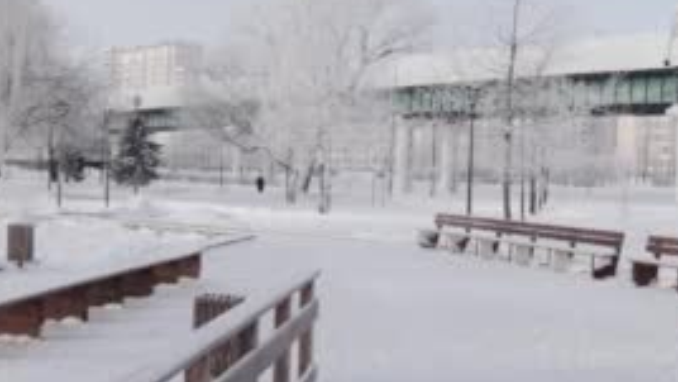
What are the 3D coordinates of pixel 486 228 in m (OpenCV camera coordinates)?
(3.66, 0.94, 25.02)

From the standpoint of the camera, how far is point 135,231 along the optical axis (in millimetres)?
27808

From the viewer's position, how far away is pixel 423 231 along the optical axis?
2718cm

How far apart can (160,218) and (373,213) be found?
10.0 m

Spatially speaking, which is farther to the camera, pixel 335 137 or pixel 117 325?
pixel 335 137

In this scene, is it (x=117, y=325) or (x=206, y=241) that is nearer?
(x=117, y=325)

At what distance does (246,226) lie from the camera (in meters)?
33.8

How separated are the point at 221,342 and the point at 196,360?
0.33 meters

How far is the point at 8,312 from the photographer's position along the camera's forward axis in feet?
34.7

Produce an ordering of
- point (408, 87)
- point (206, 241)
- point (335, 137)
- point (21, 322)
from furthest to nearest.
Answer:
point (408, 87), point (335, 137), point (206, 241), point (21, 322)

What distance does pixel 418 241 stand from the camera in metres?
28.1

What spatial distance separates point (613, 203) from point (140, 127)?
99.4 ft

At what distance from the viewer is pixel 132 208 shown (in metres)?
40.3

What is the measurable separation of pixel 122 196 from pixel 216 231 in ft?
118

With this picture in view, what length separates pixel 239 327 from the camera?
4.55 m

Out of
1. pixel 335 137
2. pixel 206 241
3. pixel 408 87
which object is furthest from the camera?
pixel 408 87

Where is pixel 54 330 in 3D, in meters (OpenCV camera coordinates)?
(-3.15, 1.56, 11.66)

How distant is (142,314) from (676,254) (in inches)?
377

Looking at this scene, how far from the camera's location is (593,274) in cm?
1886

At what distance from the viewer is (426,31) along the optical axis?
45.8m

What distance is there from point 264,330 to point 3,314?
8.49ft

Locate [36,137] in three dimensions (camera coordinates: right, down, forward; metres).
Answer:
(-15.55, -2.70, 54.83)
